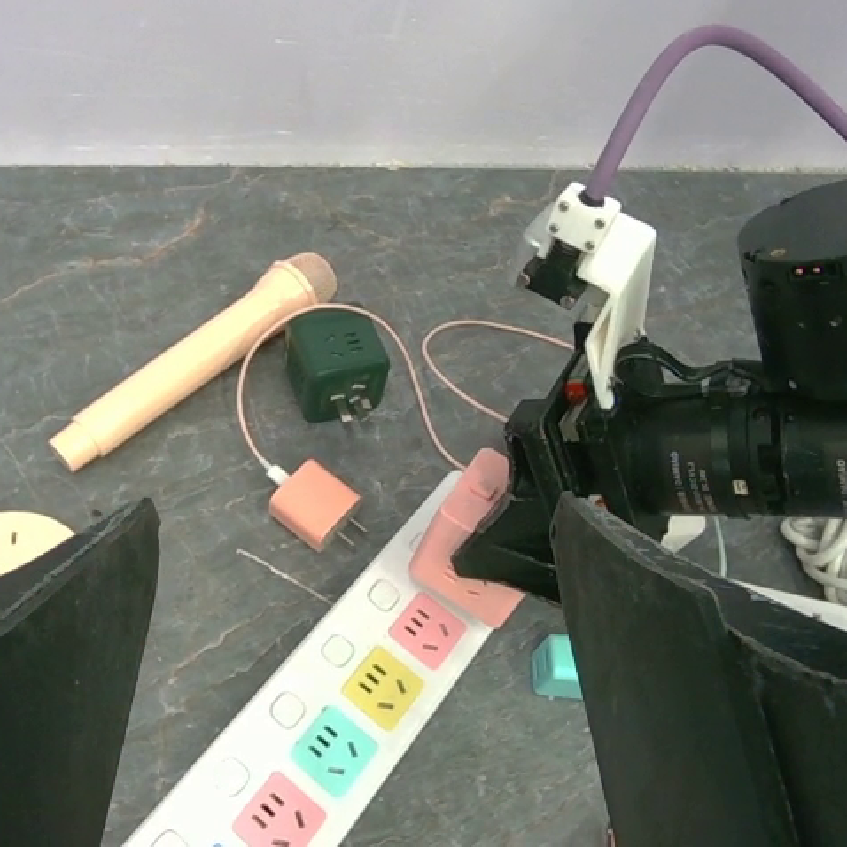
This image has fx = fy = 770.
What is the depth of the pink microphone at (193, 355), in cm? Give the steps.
True size ≈ 23.1 cm
Edge pixels: (55, 452), (328, 262)
Size in pixels = √((328 − 55)² + (452 − 262)²) = 333 px
Depth = focal length × true size ÷ size in pixels = 770 × 23.1 ÷ 333 = 53.4 cm
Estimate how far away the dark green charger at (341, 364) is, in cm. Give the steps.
True size ≈ 7.1 cm
Edge pixels: (285, 369), (390, 361)
Size in pixels = √((390 − 285)² + (369 − 361)²) = 105 px
Depth = focal length × true size ÷ size in pixels = 770 × 7.1 ÷ 105 = 52.1 cm
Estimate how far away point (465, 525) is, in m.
0.378
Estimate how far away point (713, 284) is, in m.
0.681
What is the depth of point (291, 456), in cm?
51.8
